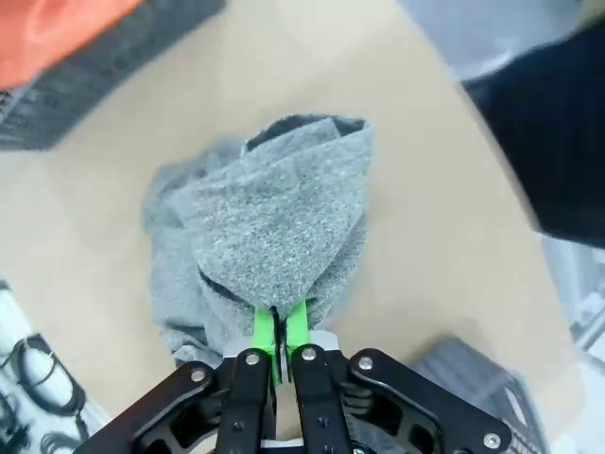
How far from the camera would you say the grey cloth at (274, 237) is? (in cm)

12.5cm

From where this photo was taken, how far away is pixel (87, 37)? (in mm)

179mm

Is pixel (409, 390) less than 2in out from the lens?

No

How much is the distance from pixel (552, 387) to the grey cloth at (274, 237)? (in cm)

54.7cm

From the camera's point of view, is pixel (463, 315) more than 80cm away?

No

